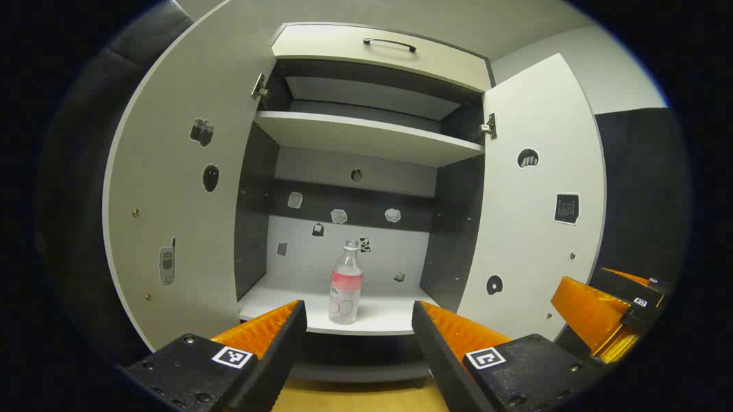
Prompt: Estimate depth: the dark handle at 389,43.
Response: The dark handle at 389,43 sits 35.9 centimeters from the camera.

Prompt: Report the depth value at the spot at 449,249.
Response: From the lens, the spot at 449,249 is about 50.8 centimeters away.

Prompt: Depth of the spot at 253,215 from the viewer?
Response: The spot at 253,215 lies at roughly 47.4 centimeters from the camera.

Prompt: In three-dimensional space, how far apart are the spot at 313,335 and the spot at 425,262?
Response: The 3D distance between the spot at 313,335 and the spot at 425,262 comes to 41.8 centimeters.

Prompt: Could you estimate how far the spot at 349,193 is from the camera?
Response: Seen from the camera, the spot at 349,193 lies at a depth of 62.8 centimeters.

